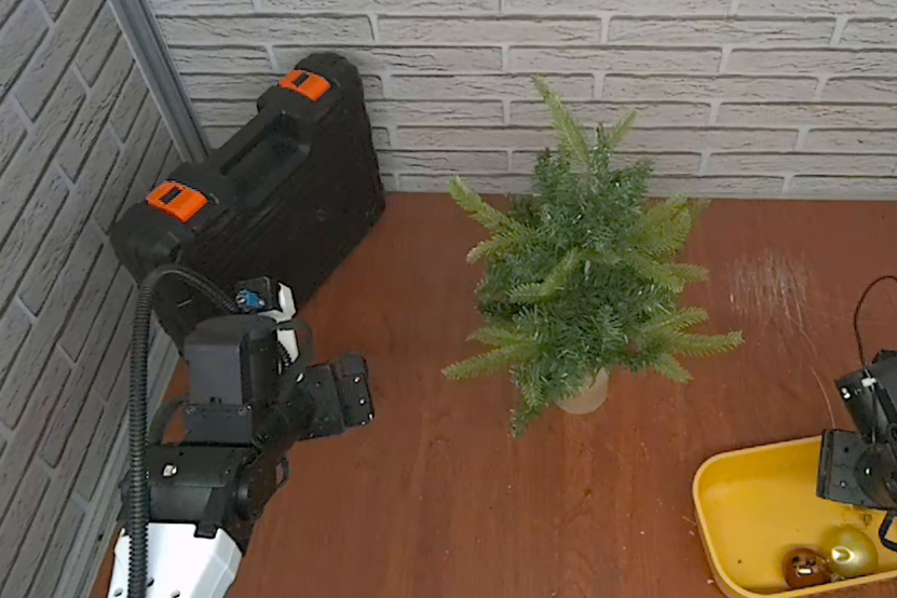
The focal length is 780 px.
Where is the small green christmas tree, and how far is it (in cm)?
(572, 285), 82.8 cm
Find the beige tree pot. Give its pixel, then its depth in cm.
(595, 394), 97.0 cm
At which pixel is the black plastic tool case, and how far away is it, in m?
(282, 194), 0.935 m
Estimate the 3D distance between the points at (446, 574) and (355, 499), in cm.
14.6
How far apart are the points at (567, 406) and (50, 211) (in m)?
0.630
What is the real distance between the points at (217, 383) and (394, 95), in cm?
66.9
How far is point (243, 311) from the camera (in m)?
0.647
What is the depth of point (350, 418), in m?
0.694
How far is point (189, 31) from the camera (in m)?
1.048
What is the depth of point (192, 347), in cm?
55.0
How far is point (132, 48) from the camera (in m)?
1.023
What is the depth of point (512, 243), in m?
0.789
